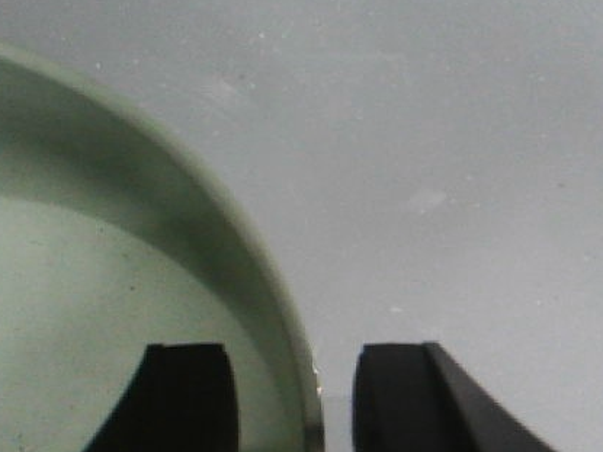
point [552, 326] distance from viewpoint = 0.172 meters.
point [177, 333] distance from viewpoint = 0.168 meters.
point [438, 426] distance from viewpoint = 0.101 meters.
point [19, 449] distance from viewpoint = 0.175 meters.
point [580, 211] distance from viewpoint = 0.166 meters.
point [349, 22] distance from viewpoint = 0.160 meters.
